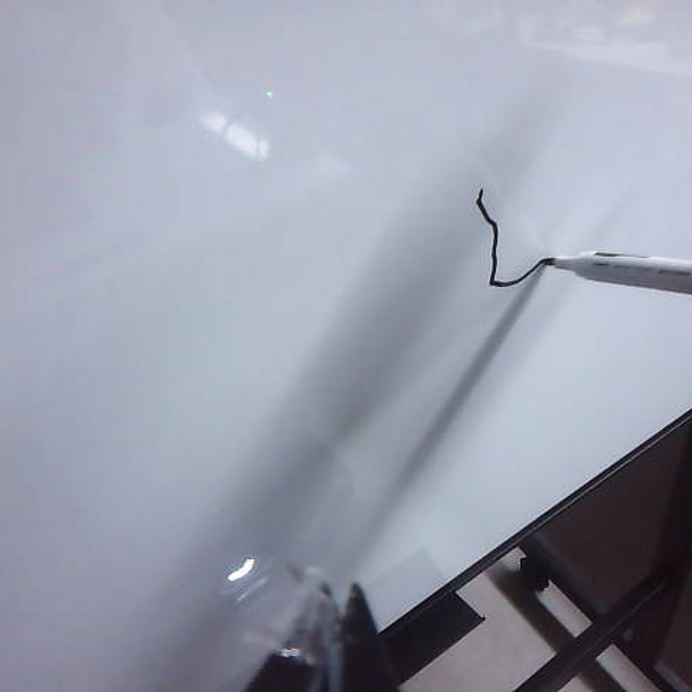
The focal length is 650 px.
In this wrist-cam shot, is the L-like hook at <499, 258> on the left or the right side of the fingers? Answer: right
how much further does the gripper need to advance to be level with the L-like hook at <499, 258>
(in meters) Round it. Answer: 0.25 m
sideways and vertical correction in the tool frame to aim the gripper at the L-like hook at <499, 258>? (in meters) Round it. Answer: 0.06 m right; 0.04 m down
